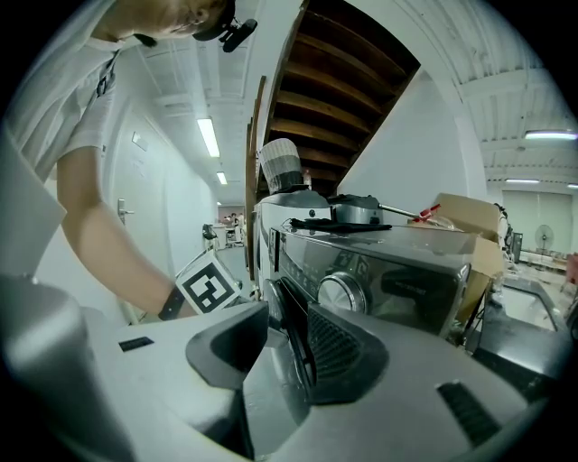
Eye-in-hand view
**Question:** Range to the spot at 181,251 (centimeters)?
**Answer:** 196.7 centimeters

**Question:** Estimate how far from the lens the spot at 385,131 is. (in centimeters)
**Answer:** 116.2 centimeters

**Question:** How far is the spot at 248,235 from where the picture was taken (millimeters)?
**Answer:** 1895 millimeters

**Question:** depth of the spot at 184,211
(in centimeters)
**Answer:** 218.3 centimeters

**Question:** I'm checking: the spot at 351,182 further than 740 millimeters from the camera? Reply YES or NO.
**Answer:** YES

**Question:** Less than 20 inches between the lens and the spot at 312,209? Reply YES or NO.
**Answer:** NO

